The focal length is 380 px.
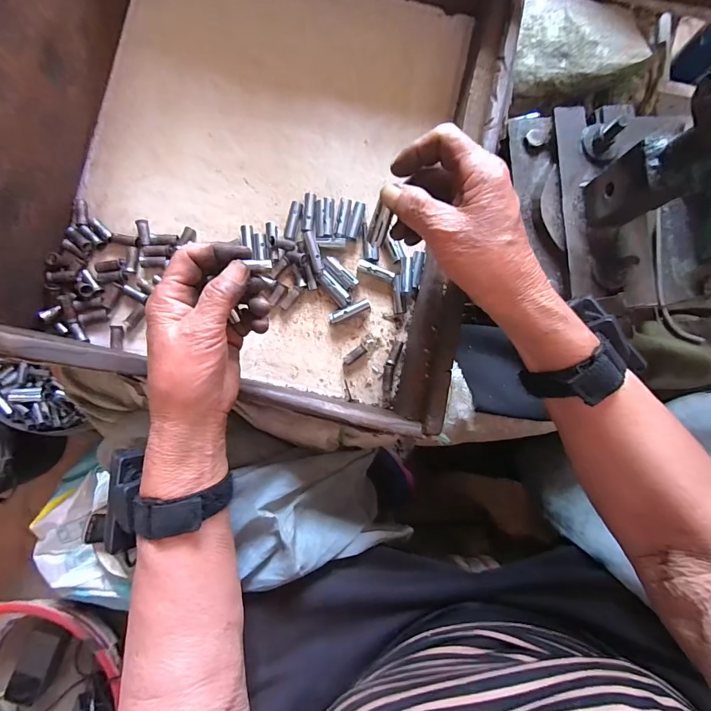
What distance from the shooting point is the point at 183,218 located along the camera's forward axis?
37.5cm

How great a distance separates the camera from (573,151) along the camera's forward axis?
37.3 centimetres

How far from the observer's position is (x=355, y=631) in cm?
35.5

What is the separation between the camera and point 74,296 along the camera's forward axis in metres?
0.362

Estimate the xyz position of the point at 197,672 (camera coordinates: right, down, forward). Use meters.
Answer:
(-0.104, 0.208, 0.248)

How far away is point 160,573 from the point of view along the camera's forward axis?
0.813 ft

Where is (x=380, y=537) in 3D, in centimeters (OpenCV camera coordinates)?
(2.5, 18.1, 37.8)

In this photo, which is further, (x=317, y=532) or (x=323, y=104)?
(x=323, y=104)

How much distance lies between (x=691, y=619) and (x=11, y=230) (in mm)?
580

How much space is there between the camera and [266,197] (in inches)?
14.98

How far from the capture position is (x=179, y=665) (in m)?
0.245

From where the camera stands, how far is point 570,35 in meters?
0.382

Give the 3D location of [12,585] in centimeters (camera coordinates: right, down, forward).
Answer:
(-70.0, 46.9, 77.2)

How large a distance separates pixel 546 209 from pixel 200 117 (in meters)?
0.358

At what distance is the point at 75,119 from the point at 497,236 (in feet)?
1.299

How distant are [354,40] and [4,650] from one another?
114.3 cm

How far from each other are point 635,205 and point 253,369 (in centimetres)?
37.8

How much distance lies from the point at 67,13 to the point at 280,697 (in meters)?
0.614

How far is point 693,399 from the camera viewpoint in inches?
14.92

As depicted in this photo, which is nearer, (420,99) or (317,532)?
(317,532)
